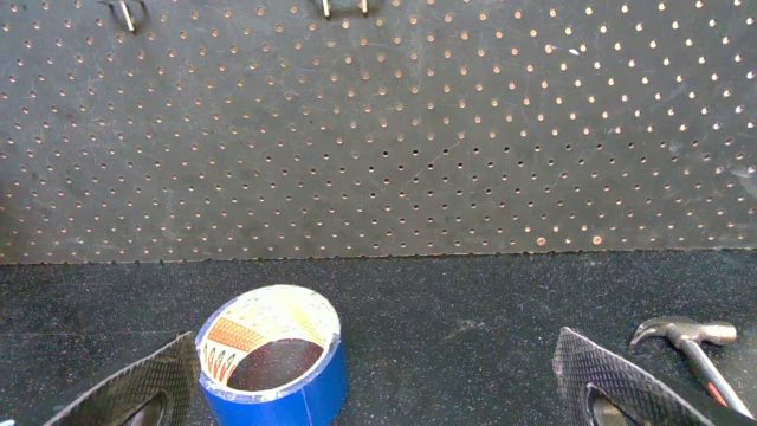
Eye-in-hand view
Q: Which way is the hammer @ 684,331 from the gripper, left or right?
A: right
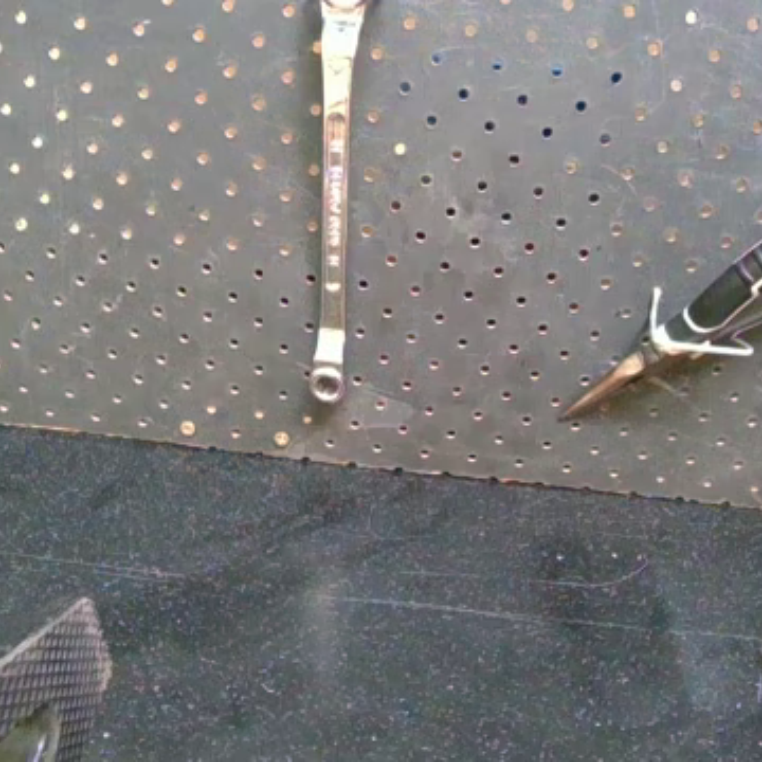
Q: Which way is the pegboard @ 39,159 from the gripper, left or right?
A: left
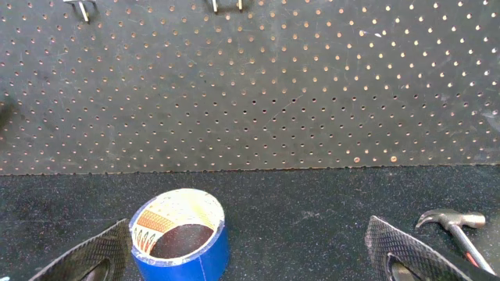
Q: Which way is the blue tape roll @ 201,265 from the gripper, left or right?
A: left
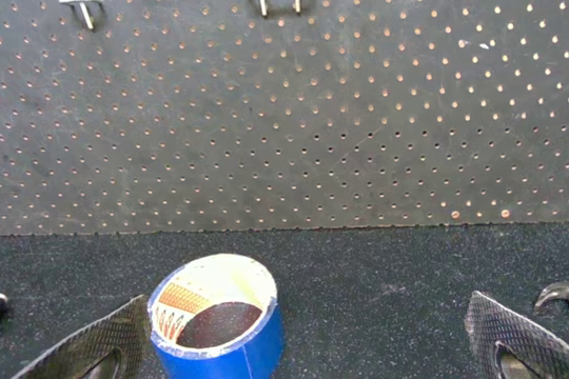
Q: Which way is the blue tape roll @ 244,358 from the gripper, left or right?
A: left
